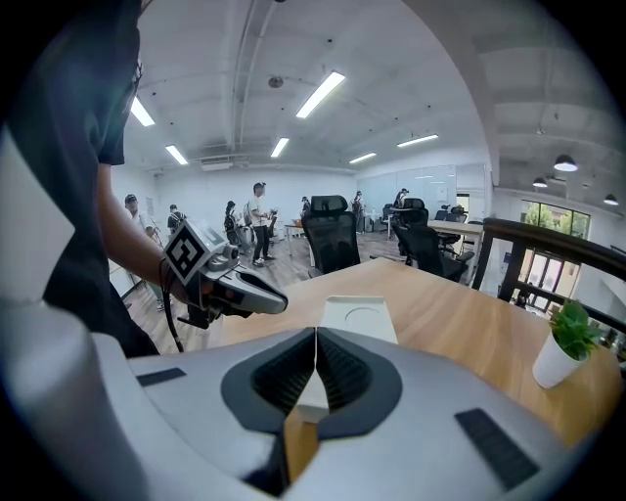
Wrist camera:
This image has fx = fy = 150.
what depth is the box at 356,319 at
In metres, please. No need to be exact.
0.3 m
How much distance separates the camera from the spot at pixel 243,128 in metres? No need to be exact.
3.0 m
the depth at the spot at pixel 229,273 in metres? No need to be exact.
0.2 m
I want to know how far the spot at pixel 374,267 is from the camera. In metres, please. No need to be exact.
0.7 m
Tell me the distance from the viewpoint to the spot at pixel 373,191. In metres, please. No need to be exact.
5.8 m
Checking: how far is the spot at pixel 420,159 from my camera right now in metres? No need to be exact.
4.1 m
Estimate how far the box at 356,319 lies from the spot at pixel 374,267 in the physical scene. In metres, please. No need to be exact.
0.5 m
